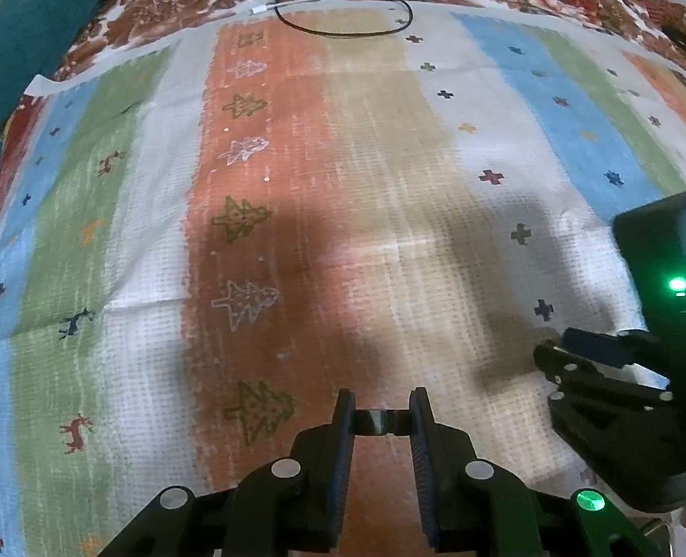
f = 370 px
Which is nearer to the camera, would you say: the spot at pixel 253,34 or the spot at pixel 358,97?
The spot at pixel 358,97

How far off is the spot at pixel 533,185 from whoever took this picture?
26.0 centimeters

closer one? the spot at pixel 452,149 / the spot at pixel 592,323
The spot at pixel 592,323

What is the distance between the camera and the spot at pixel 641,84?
37.8 centimeters

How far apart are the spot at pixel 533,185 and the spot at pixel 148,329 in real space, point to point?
30.2 centimeters

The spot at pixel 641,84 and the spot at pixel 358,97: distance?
48.3 centimeters

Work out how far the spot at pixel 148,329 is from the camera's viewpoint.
21.2 centimeters

